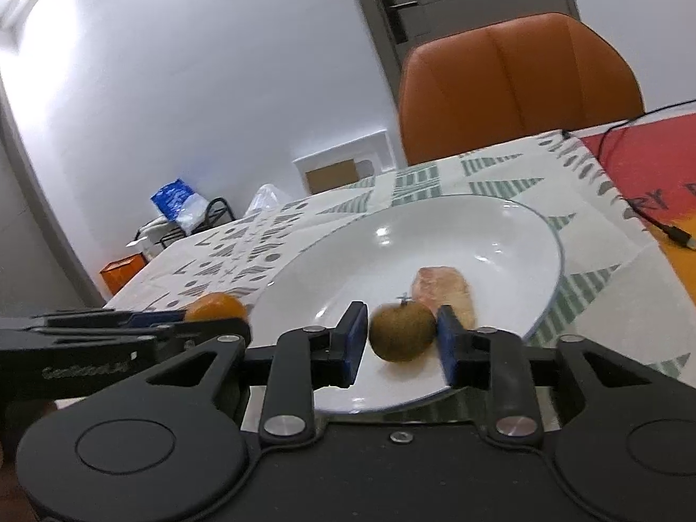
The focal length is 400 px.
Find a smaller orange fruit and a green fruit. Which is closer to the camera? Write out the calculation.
Smaller orange fruit: at (215, 306), depth ≈ 18.6 cm
Green fruit: at (403, 330), depth ≈ 12.3 cm
Comparison: 12.3 < 18.6
Closer: green fruit
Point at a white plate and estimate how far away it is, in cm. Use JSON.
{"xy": [509, 256], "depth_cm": 24.9}
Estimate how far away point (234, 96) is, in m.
1.698
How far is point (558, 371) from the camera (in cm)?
8.1
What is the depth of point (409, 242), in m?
0.312
